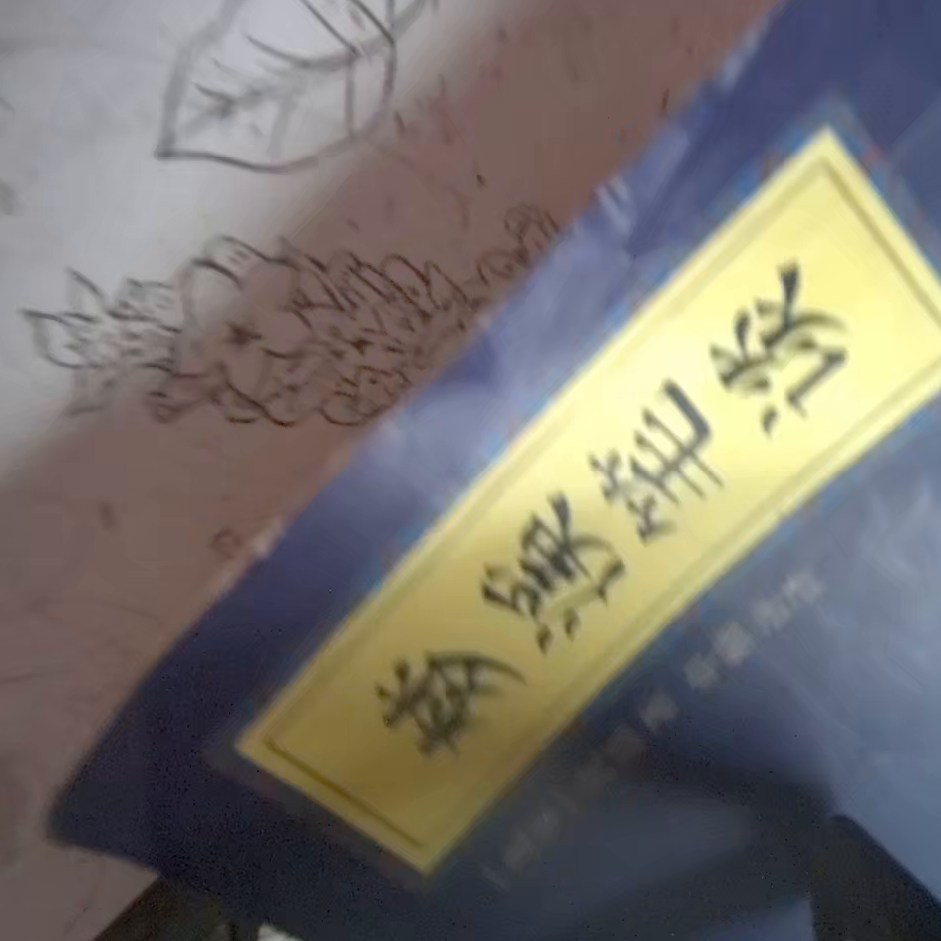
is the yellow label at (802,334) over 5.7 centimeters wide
nope
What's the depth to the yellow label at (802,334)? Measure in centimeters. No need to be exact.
~7 centimeters
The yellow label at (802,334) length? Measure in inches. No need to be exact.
~4 inches
